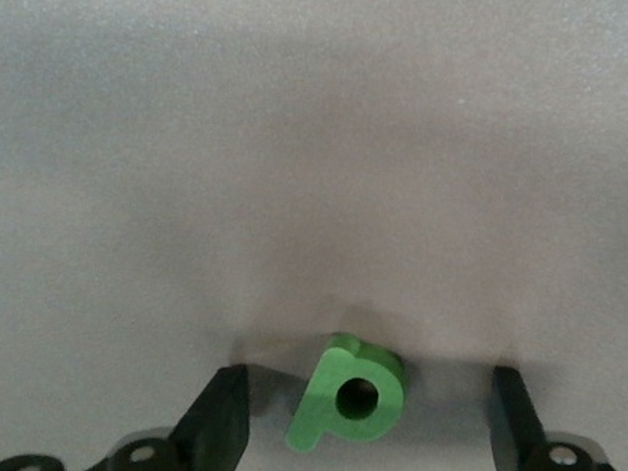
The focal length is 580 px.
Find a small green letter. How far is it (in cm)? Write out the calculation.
Position in the image: (353, 399)
Endpoints: (308, 386), (394, 422)
Size in pixels = sqrt((394 - 308)^2 + (422 - 386)^2) = 93 px
Real size ≈ 2.3 cm
Distance from the camera = focal length * real size / size in pixels = 580 * 2.3 / 93 = 14.3 cm
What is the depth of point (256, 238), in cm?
14.4
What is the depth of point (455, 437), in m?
0.153
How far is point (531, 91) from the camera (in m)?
0.132
